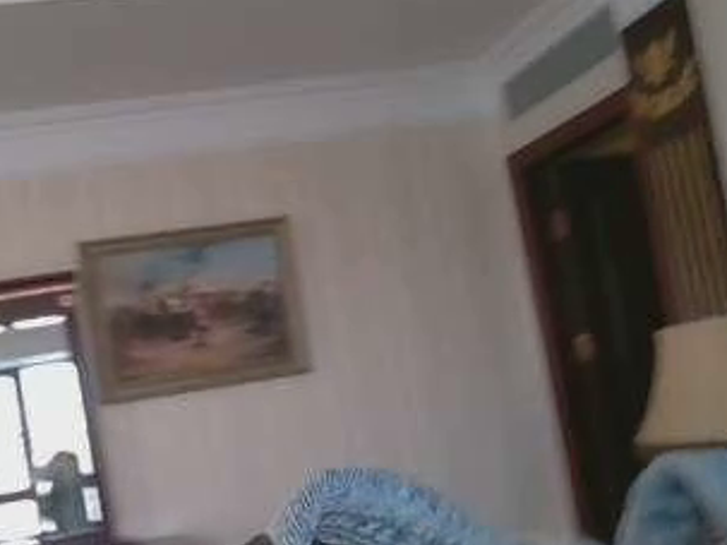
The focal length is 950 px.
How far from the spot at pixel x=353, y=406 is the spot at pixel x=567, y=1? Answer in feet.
approx. 5.4 feet

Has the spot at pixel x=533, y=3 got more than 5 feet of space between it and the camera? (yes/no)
yes

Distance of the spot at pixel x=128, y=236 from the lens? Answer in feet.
approx. 11.6 feet

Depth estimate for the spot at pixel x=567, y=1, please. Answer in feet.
approx. 11.4 feet

